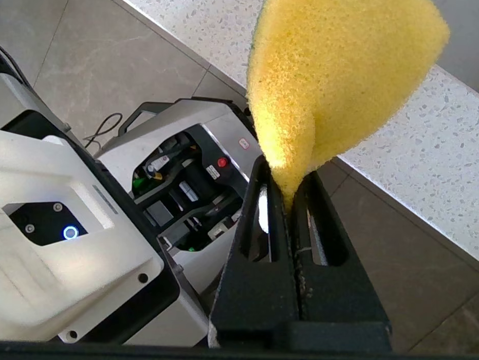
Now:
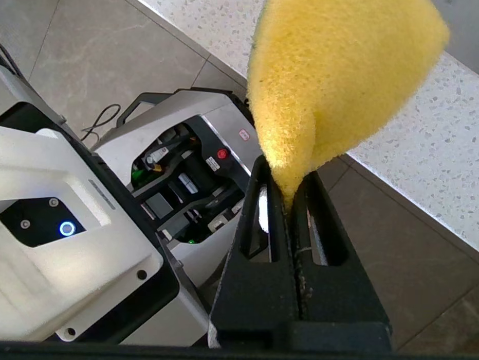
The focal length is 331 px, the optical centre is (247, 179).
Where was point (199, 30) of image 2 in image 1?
[200, 41]
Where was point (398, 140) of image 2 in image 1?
[390, 146]
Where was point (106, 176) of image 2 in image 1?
[109, 182]
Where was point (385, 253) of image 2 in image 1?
[384, 261]
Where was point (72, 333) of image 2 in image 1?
[74, 336]
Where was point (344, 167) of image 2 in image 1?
[343, 175]
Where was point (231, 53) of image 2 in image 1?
[230, 63]
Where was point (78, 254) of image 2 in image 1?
[83, 253]
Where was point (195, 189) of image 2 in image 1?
[195, 197]
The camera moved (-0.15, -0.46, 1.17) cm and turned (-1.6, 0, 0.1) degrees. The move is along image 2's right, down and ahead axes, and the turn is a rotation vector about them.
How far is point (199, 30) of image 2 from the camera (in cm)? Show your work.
Same point in image 1: (200, 41)
Lens distortion: small
Corrected for the turn = (200, 41) rotated by (1.6, 0, -0.1) degrees = (199, 30)
Parallax in x = 199 - 199 = 0 px, too small to triangulate
Depth by eye ≈ 28.6 cm
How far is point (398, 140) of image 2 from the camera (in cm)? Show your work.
Same point in image 1: (390, 146)
Lens distortion: small
Corrected for the turn = (390, 146) rotated by (1.6, 0, -0.1) degrees = (390, 136)
Parallax in x = 390 - 398 = -8 px, too small to triangulate
Depth by eye ≈ 26.8 cm
